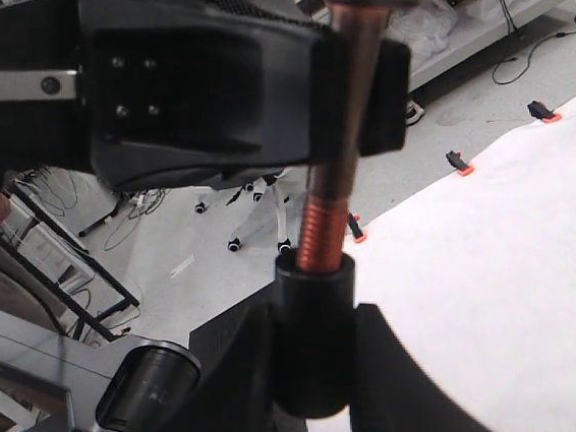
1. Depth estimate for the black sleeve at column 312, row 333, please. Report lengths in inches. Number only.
4
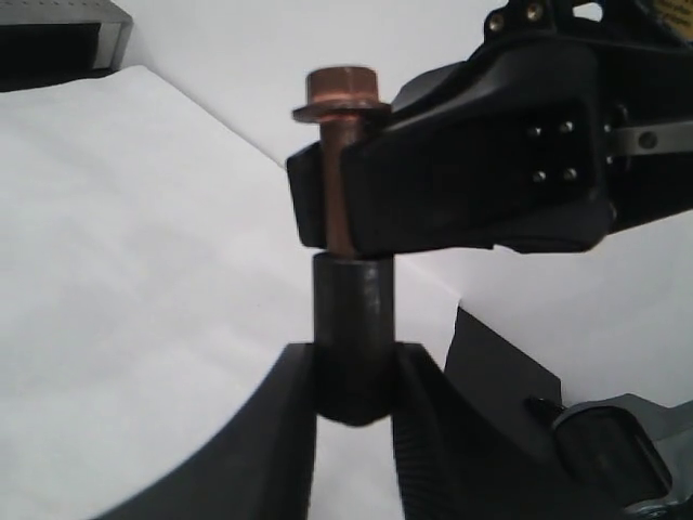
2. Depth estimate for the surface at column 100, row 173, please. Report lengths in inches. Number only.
22
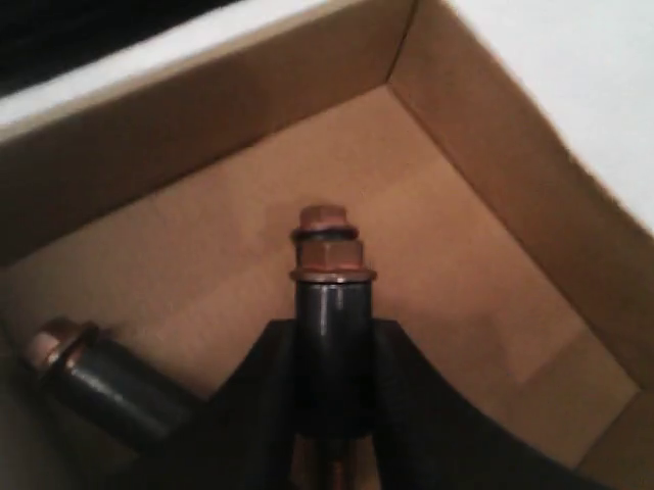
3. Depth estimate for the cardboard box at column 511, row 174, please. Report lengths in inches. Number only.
6
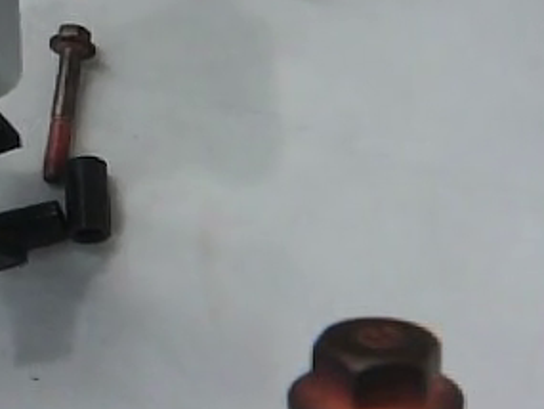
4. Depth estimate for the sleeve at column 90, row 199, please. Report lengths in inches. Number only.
16
